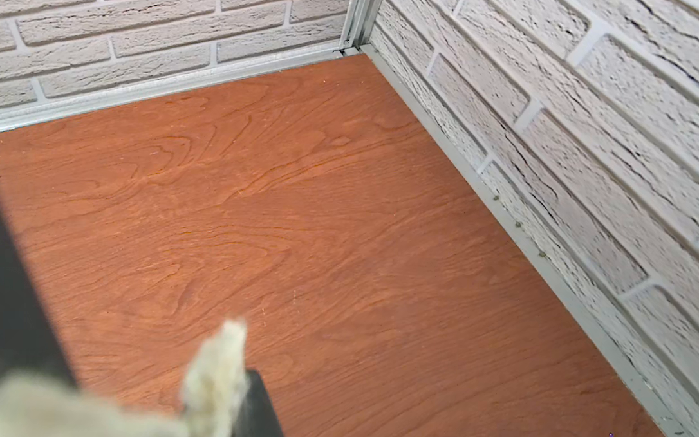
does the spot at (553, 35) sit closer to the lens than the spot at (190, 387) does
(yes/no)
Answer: No.
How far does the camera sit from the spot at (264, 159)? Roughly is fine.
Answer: 53 cm.
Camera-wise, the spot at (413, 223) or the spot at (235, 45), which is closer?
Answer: The spot at (413, 223).
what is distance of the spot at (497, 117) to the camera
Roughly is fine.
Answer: 57 cm.
